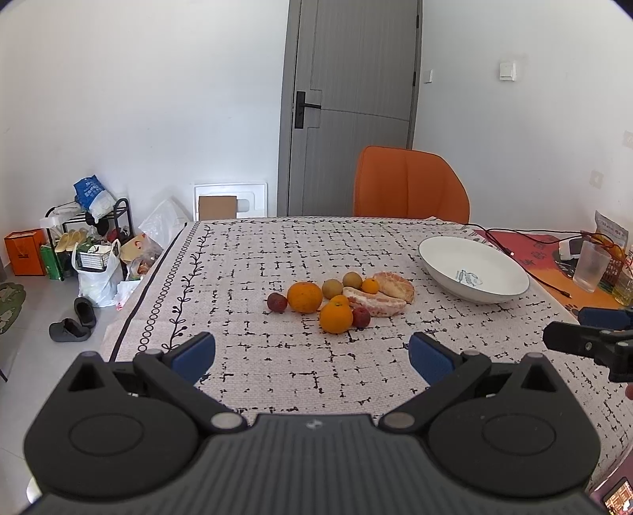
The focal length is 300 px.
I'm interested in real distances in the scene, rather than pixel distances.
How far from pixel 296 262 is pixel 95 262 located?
58.24 inches

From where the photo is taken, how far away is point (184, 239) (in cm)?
52.4

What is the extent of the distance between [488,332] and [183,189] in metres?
1.812

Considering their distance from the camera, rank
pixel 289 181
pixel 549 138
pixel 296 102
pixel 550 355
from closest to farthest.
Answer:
pixel 550 355 → pixel 549 138 → pixel 296 102 → pixel 289 181

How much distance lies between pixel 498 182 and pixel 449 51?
86.5cm

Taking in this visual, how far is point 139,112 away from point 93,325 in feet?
4.216

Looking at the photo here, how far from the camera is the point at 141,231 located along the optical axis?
1620 millimetres

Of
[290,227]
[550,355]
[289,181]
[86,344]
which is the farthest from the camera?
[289,181]

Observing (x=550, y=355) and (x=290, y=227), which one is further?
(x=290, y=227)

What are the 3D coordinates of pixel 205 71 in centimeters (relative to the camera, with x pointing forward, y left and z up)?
(138.2, 64.2, 113.6)

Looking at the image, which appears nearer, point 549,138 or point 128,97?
point 549,138

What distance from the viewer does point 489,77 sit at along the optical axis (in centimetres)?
100.1

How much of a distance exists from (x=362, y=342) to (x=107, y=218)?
6.068 feet

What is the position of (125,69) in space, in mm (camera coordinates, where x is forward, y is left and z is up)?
(1232, 1165, 1198)

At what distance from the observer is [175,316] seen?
0.327 meters

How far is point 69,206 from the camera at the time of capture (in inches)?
55.25

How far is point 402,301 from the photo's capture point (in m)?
0.370

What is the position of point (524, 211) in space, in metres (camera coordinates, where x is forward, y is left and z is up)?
(0.968, -0.864, 0.217)

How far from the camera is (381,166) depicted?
91.0 centimetres

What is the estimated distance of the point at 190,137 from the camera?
155.6cm

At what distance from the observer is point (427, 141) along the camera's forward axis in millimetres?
1630

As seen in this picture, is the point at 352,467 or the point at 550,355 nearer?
the point at 352,467

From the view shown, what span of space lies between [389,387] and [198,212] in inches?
67.75
